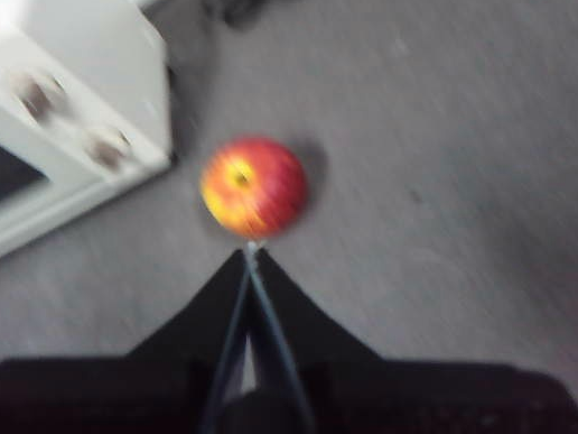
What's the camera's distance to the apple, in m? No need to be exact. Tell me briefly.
In camera coordinates, the apple has a depth of 0.35m.
